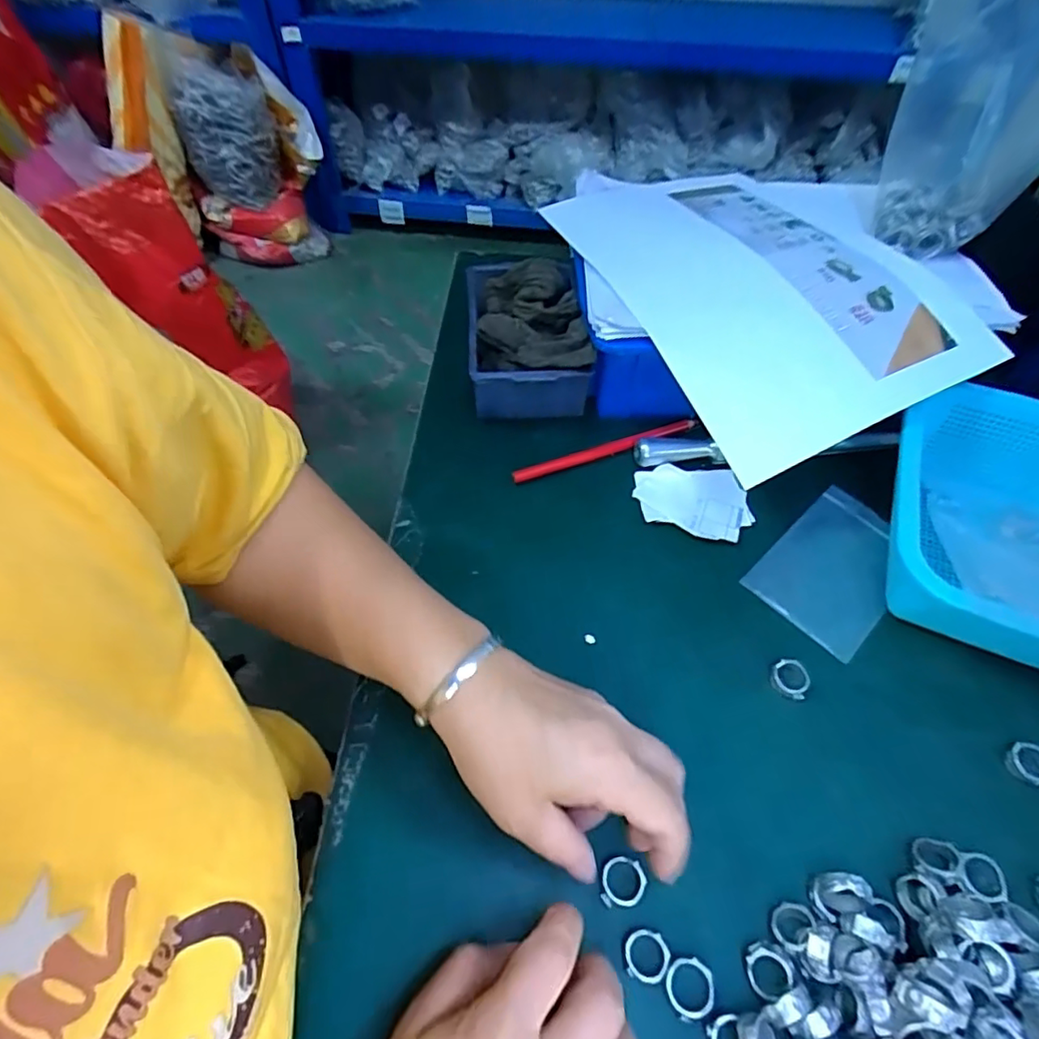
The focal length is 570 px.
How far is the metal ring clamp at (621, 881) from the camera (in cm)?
28.8
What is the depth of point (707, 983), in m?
0.263
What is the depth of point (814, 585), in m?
0.399
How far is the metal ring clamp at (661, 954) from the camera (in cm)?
27.1
